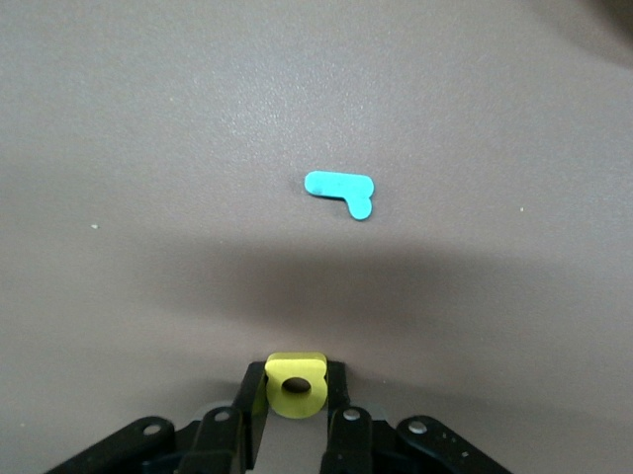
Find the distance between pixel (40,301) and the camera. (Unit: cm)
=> 15.4 centimetres
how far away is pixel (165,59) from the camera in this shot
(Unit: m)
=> 0.141 metres
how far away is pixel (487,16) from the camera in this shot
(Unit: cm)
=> 13.7 centimetres
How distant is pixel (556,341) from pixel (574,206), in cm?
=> 5.4 centimetres
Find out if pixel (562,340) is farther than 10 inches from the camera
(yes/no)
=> no
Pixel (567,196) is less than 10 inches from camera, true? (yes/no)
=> yes
